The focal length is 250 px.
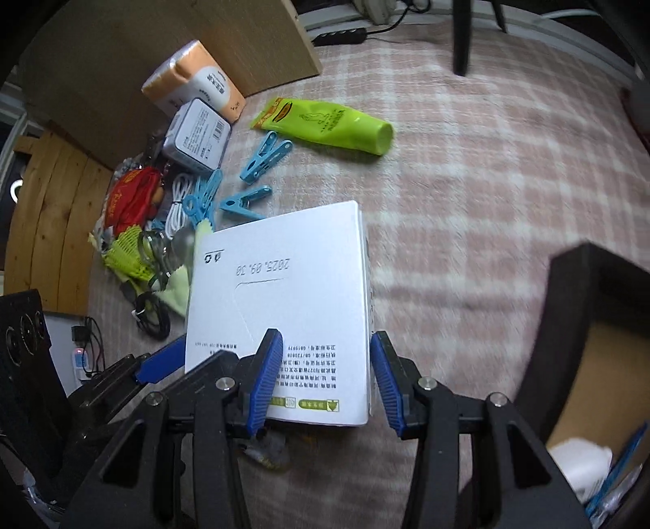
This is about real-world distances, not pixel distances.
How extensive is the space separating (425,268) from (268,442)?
17.2 cm

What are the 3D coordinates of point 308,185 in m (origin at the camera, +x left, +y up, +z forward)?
(0.013, 0.068, 0.191)

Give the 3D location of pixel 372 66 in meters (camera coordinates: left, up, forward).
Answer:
(-0.049, 0.209, 0.188)

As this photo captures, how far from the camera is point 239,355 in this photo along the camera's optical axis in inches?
4.92

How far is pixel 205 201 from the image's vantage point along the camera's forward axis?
8.92 inches

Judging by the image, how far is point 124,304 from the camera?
0.29m

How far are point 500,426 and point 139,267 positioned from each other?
310 millimetres

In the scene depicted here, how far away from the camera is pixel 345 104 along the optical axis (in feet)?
0.63

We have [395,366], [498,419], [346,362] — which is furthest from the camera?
[346,362]

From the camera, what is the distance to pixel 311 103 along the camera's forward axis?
0.616 feet

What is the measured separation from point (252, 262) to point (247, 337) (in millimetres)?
43

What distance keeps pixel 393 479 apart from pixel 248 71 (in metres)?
0.40

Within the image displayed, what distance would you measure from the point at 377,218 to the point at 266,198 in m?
0.10

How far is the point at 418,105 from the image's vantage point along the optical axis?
0.542 ft

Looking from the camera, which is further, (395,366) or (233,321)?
(233,321)

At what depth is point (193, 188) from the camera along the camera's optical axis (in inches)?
9.26

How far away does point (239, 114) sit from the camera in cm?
24.3

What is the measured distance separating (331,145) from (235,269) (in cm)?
12.3

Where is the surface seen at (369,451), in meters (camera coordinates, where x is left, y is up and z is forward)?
(-0.032, -0.129, 0.143)

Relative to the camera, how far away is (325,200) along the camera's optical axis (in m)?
0.18

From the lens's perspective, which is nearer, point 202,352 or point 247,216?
point 202,352

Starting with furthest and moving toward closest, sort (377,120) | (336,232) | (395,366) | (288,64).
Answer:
(288,64), (377,120), (336,232), (395,366)

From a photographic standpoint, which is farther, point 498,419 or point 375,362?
point 375,362
